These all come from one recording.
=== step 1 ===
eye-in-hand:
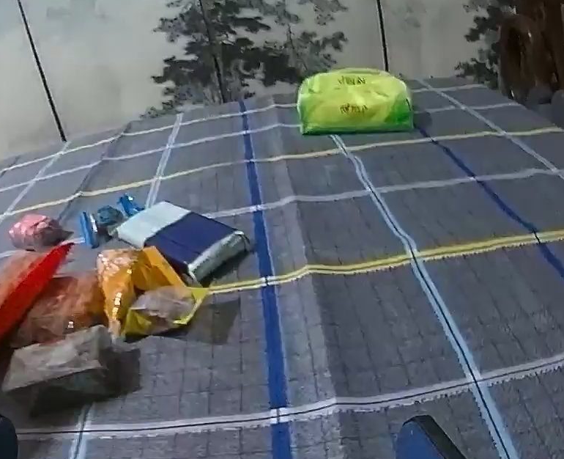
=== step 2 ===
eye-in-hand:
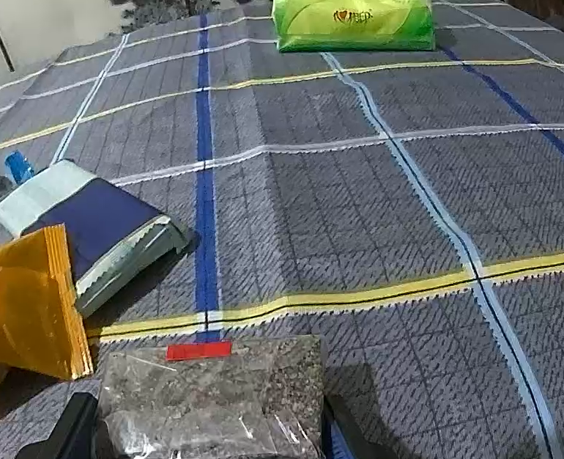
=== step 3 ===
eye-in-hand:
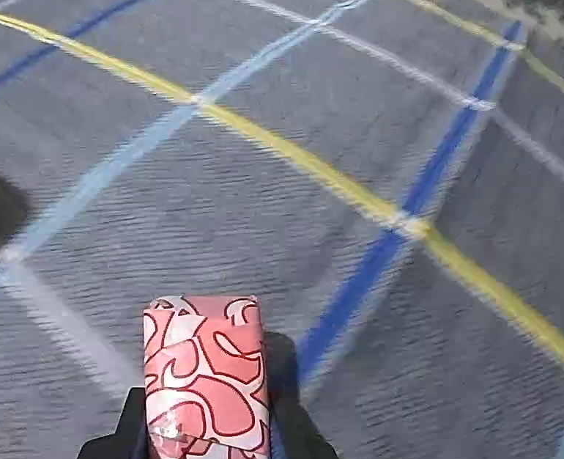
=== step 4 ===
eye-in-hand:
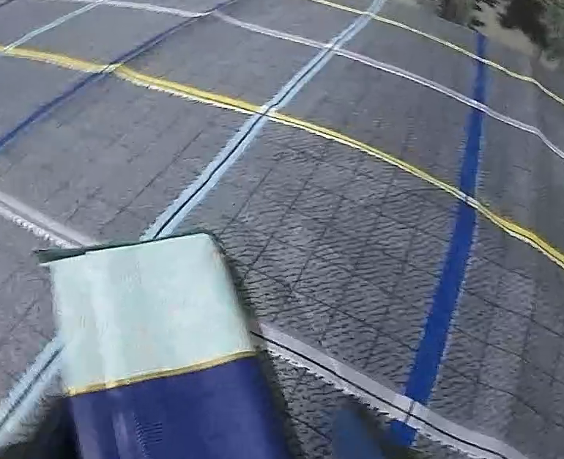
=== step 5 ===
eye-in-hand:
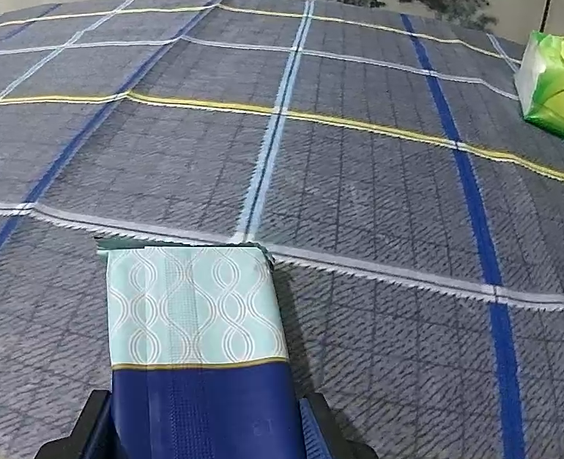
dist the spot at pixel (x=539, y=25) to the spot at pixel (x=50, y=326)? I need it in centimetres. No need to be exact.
117
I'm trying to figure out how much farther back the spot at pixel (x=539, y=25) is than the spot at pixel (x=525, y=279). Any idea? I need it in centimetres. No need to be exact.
72
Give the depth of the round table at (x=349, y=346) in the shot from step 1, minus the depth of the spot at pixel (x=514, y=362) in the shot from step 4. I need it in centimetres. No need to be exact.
10
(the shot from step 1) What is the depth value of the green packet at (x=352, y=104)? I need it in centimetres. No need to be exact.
51
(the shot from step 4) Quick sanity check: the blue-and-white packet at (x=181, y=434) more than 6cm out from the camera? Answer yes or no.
yes
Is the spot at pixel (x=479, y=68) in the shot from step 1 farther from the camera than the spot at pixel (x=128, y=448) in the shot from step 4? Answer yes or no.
yes
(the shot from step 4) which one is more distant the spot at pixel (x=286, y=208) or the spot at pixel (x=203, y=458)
spot at pixel (x=286, y=208)
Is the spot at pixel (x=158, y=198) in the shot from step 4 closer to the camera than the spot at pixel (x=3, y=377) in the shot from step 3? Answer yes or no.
no
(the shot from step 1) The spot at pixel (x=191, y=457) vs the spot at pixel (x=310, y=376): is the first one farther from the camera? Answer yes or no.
no
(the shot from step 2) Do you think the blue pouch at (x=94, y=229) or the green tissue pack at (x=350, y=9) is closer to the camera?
blue pouch
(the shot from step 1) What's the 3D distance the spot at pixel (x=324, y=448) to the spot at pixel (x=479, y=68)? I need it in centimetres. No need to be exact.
143
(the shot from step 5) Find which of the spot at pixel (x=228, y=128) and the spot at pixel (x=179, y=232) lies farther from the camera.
spot at pixel (x=228, y=128)
